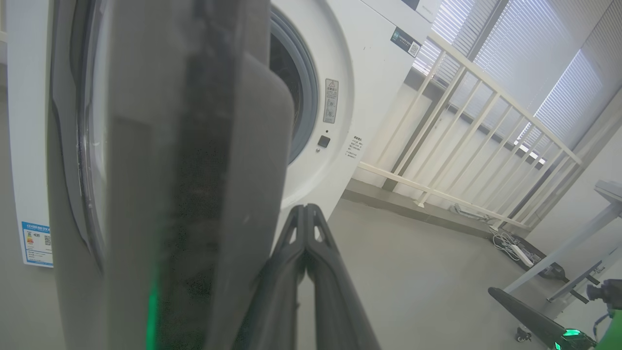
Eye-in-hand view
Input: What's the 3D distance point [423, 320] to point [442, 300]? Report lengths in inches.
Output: 6.1 inches
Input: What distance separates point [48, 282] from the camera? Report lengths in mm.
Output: 435 millimetres
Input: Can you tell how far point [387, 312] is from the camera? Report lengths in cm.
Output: 67.0 centimetres
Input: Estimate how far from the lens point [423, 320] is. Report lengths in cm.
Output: 68.5 centimetres
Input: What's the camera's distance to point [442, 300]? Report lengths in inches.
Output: 31.1 inches
